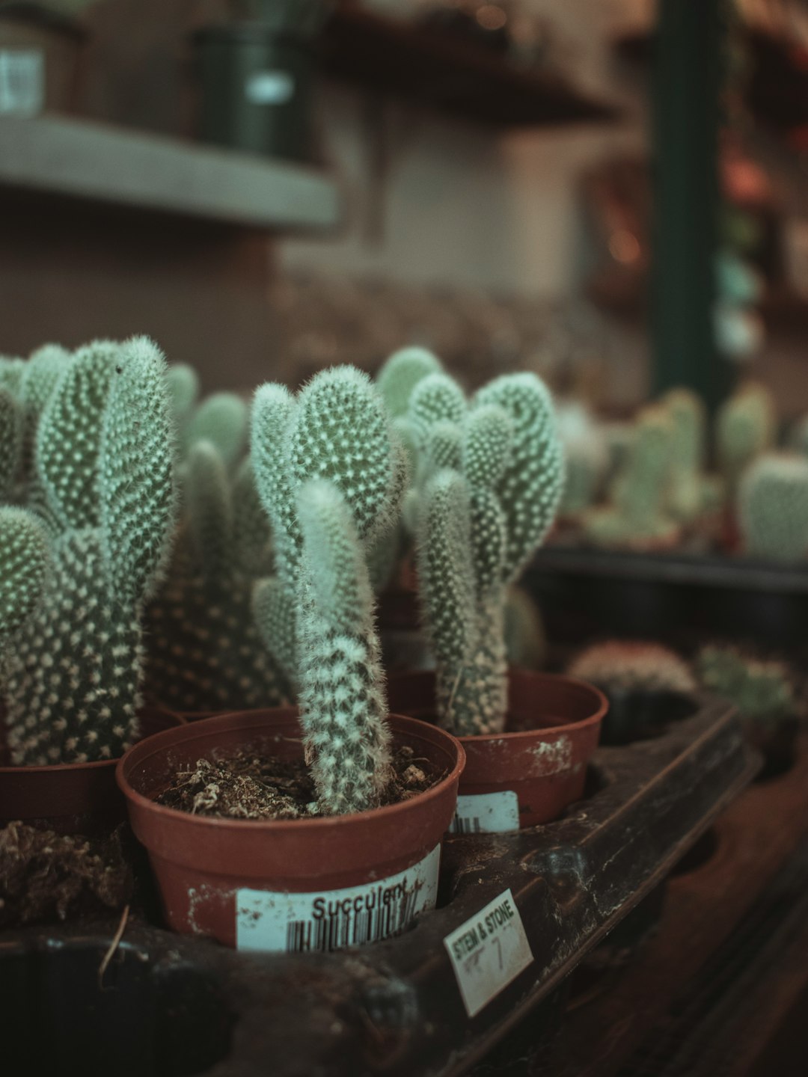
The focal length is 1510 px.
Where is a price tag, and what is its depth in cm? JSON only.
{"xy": [335, 912], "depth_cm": 31.2}
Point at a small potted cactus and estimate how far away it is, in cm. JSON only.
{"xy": [334, 721], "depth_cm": 32.1}
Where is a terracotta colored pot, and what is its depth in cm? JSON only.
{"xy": [289, 853], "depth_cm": 30.5}
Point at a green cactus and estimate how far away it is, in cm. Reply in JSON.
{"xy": [327, 568], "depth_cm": 30.6}
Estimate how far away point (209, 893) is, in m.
0.31
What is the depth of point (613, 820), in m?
0.38
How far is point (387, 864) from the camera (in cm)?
31.5
